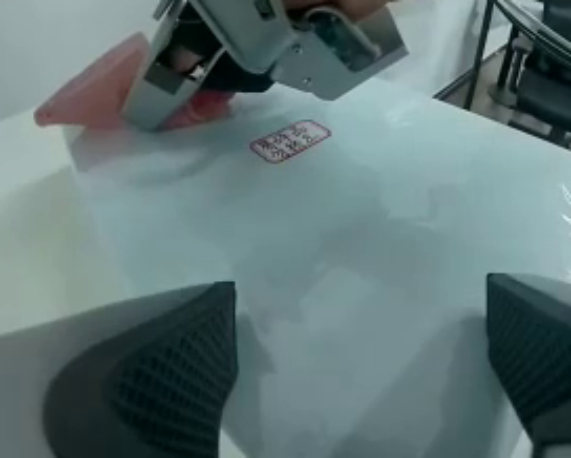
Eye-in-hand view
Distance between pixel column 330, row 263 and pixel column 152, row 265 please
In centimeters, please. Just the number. 6.7
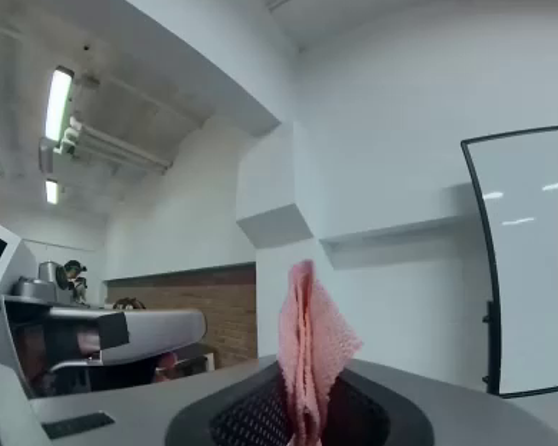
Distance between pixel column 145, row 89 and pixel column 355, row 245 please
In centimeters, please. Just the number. 239.2
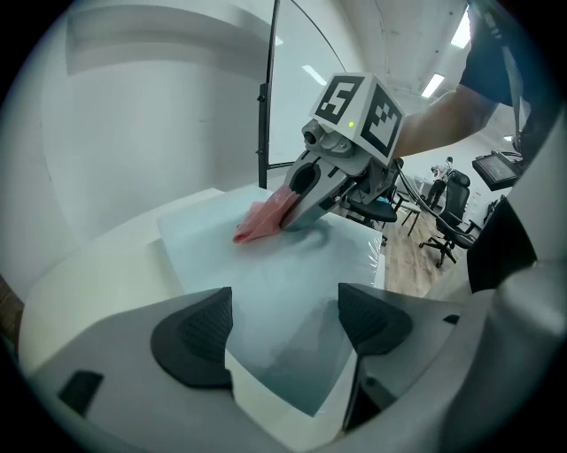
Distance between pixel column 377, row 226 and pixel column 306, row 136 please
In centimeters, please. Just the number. 204.1
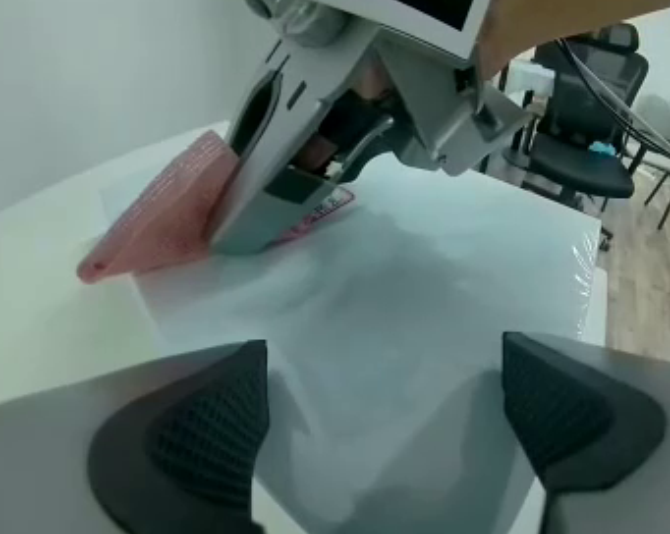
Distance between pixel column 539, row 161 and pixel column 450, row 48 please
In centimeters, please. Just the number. 139.9
